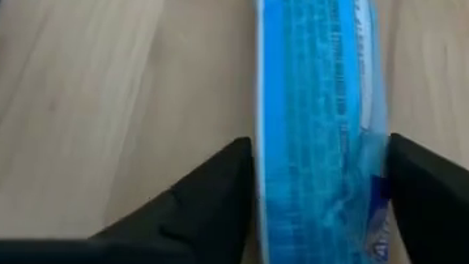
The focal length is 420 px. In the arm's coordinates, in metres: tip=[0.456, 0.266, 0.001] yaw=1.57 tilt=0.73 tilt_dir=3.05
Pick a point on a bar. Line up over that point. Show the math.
Bar: pixel (318, 39)
Spot straight below the gripper: (319, 151)
Gap right in the image ≈ -0.005 m
Gap up in the image ≈ 0.017 m
Image right, in the arm's axes = (cos(yaw), sin(yaw)) = (cos(1.57), sin(1.57)) = (0.001, 1.000)
Image up, in the arm's axes = (-sin(yaw), cos(yaw)) = (-1.000, 0.001)
Move = gap right × image right + gap up × image up = -0.005 × (0.001, 1.000) + 0.017 × (-1.000, 0.001) = (-0.017, -0.005) m
New position = tip + move = (0.456, 0.266) + (-0.017, -0.005) = (0.439, 0.261) m
Length of the move = √((-0.017)² + (-0.005)²) = 0.018 m
Already lined up (within 0.02 m)? 0.018 < 0.02, so yes
